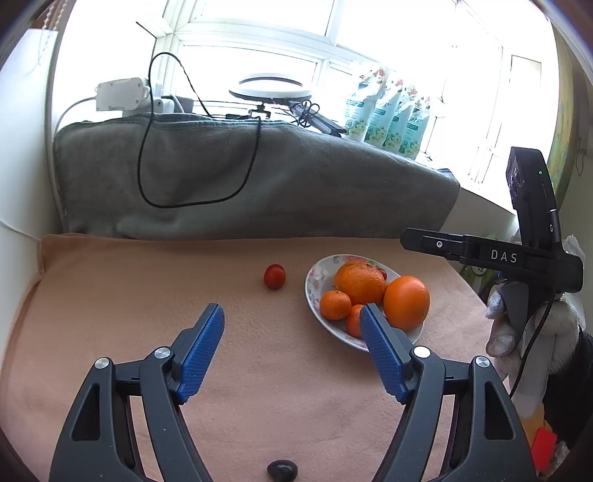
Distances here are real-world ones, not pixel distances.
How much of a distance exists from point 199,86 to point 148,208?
34.06 inches

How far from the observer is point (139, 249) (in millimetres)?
292

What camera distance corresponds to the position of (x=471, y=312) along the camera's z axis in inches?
12.96

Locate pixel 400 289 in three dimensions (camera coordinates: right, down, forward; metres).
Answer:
(0.134, 0.053, 0.258)

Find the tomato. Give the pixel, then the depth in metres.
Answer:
[274,276], 0.297 metres

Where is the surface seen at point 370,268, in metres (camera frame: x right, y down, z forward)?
(0.103, 0.029, 0.288)

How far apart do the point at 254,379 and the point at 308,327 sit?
0.094m

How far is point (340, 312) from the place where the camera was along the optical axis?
242mm

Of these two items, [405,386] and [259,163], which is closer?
[405,386]

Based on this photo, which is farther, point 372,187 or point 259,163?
point 372,187

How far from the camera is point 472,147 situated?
4.280ft

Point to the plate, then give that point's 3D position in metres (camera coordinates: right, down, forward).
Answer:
[315,297], at (0.029, 0.063, 0.281)

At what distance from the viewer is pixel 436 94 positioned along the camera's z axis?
1020mm

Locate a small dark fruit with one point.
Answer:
[282,470]

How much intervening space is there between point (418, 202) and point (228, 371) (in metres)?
0.463

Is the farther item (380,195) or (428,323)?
(380,195)

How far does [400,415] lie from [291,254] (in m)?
0.280

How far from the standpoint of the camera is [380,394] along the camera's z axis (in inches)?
7.76

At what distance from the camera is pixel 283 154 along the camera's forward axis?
0.300 meters

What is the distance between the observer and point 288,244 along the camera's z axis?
0.378m
